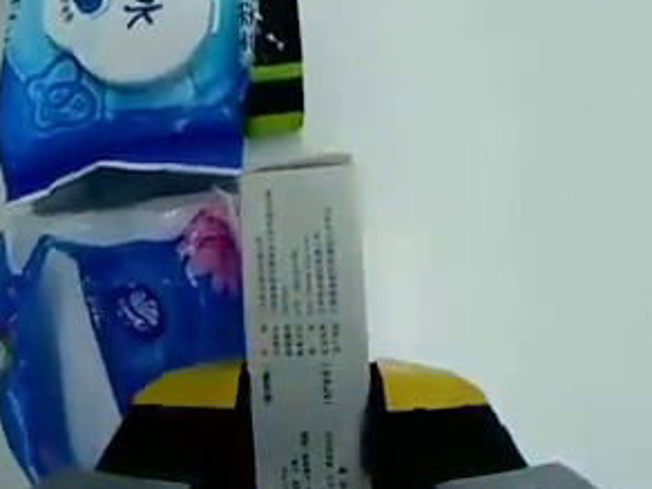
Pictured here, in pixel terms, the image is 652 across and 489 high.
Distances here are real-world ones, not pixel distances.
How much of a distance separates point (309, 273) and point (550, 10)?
161 mm

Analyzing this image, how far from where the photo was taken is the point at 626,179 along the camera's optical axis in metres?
0.17

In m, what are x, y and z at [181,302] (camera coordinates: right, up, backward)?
(-0.041, -0.018, -0.131)

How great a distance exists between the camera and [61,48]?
145mm

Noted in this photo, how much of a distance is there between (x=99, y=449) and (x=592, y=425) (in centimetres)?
18.8

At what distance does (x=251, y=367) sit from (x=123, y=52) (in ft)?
0.37

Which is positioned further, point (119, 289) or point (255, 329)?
point (119, 289)

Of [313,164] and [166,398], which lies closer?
[166,398]

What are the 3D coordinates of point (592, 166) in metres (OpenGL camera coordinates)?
(0.111, 0.028, -0.171)

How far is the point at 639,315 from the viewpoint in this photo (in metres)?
0.17

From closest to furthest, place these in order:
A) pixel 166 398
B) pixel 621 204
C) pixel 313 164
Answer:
pixel 166 398 → pixel 313 164 → pixel 621 204

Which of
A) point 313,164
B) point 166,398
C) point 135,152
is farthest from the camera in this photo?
point 135,152

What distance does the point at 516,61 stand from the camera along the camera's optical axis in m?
0.17

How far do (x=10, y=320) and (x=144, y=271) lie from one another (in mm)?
55

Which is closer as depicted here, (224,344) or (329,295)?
(329,295)

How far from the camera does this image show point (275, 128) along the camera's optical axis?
17.3cm

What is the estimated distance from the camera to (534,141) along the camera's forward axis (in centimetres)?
17.2

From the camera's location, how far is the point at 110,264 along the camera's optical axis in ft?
0.43

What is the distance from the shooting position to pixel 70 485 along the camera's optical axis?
0.06 m

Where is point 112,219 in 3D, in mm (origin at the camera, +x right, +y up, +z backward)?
(-67, 6, -138)

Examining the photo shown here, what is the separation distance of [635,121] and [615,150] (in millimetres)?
19

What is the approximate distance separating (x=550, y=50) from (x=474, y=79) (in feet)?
0.13

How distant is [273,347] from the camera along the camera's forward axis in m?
0.10
